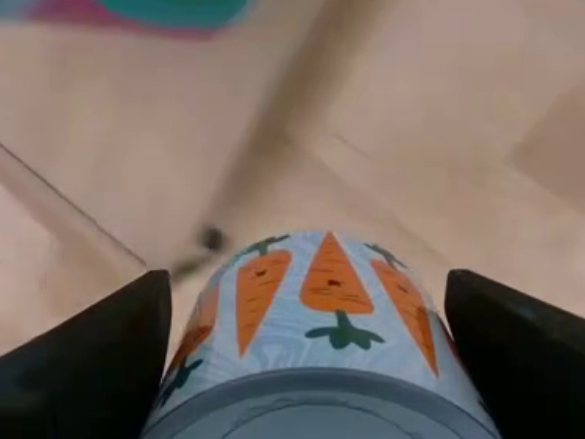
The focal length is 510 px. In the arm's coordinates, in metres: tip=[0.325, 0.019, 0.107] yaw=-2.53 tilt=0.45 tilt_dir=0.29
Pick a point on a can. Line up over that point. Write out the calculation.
Can: at (319, 388)
Spot straight below the gripper: (317, 287)
Offset right in the image ≈ 0.015 m
Offset up in the image ≈ 0.003 m
Image right, in the arm's axes = (cos(yaw), sin(yaw)) = (cos(-2.53), sin(-2.53)) = (-0.819, -0.574)
Image up, in the arm's axes = (-sin(yaw), cos(yaw)) = (0.574, -0.819)
Move = offset right · image right + offset up · image up = 0.015 · (-0.819, -0.574) + 0.003 · (0.574, -0.819) = (-0.011, -0.011) m
Target = tip + move = (0.325, 0.019) + (-0.011, -0.011) = (0.314, 0.008) m
Length of the move = √((-0.011)² + (-0.011)²) = 0.016 m
Lined up already (within 0.02 m)? 0.016 < 0.02, so yes
